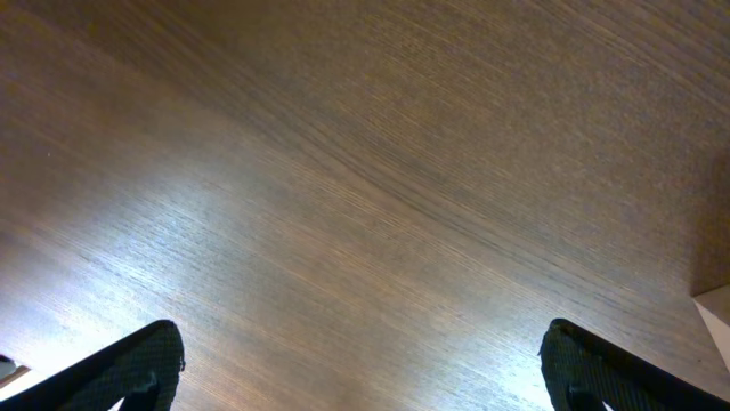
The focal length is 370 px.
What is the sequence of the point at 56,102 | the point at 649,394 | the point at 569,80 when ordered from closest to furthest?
the point at 649,394 < the point at 569,80 < the point at 56,102

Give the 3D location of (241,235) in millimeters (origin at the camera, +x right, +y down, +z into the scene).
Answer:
(-112, 26, 332)

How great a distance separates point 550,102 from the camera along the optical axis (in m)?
0.262

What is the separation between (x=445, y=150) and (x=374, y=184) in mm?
61

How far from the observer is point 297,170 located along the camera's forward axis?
12.01 inches

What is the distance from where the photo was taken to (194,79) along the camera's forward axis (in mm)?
295

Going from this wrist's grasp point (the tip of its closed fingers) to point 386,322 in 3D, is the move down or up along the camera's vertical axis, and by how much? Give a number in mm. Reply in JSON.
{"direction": "down", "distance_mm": 72}

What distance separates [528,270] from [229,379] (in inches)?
12.46

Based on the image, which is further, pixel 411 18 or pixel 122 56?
pixel 122 56

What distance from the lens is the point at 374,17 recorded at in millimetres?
262

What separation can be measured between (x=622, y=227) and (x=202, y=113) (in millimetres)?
344

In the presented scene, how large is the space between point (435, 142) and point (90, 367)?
0.251 m

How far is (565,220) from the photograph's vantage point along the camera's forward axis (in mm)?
286

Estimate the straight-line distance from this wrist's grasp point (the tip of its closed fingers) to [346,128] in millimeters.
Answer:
216

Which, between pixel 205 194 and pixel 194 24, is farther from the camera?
pixel 205 194

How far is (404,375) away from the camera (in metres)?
0.352

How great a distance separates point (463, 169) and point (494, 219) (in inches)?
1.89

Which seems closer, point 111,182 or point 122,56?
point 122,56

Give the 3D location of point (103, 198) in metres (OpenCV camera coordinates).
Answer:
(-0.244, -0.008, 0.341)

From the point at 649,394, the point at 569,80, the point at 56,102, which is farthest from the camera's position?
the point at 56,102

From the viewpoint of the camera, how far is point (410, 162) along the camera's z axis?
11.41 inches

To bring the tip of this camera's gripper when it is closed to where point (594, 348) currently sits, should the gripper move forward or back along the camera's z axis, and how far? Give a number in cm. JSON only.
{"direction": "back", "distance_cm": 2.0}

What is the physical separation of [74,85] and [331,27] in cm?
22.8

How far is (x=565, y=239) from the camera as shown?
0.290 meters

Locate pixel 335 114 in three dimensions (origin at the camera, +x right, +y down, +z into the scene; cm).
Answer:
(-2.4, -7.1, 28.7)

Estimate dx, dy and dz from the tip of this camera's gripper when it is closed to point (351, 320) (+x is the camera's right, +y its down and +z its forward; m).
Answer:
(-0.012, 0.071, 0.246)

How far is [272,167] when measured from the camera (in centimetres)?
30.8
